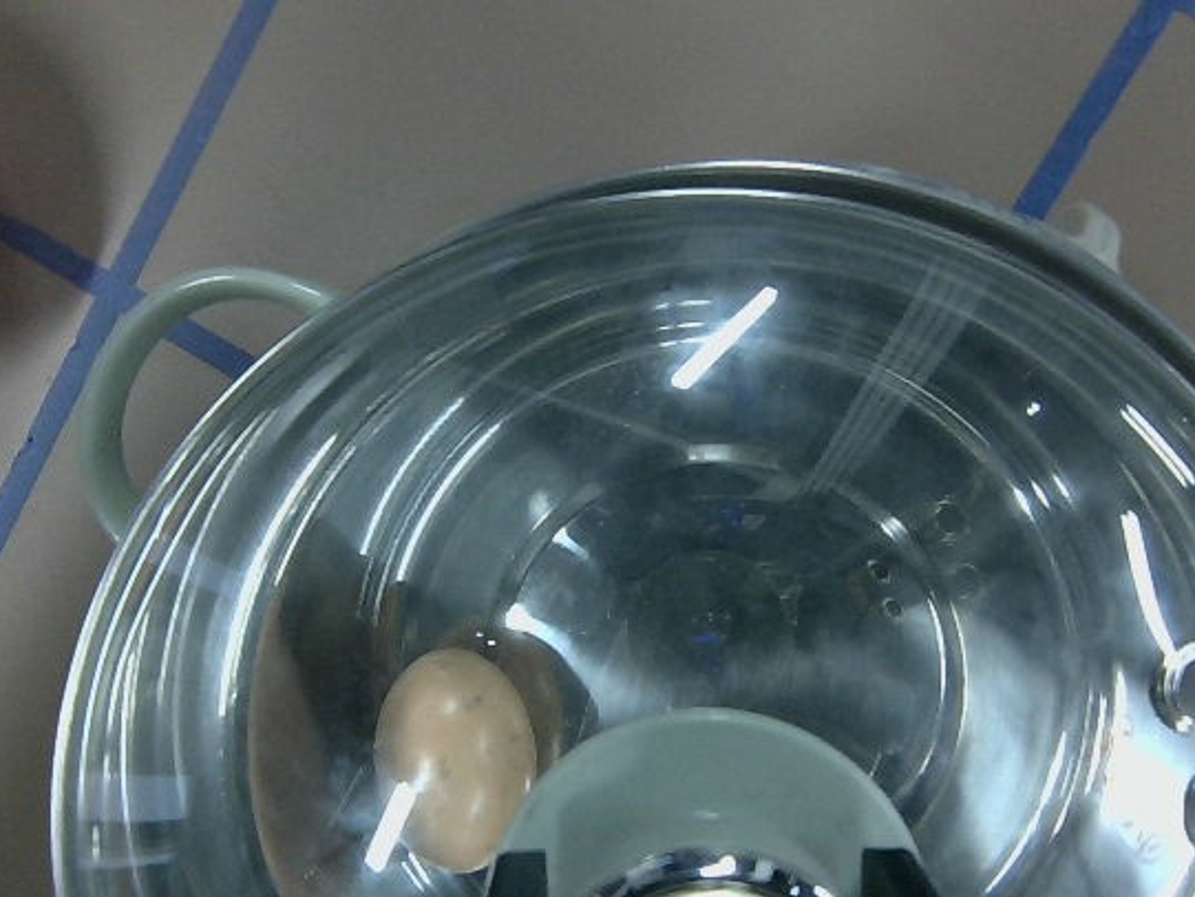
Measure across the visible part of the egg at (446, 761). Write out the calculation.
True size ≈ 5.1 cm
Opposite edges: (406, 839), (496, 667)
Size in the image = √((496 - 406)² + (839 - 667)²) = 194 px
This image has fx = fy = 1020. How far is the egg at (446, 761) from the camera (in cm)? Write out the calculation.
Depth = focal length × true size / size in the image = 1020 × 5.1 / 194 = 26.8 cm
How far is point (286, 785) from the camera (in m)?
0.232
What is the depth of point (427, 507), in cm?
25.5
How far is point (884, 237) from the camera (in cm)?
20.0
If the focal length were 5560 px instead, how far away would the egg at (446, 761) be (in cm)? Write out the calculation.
Depth = focal length × true size / size in the image = 5560 × 5.1 / 194 = 146.2 cm
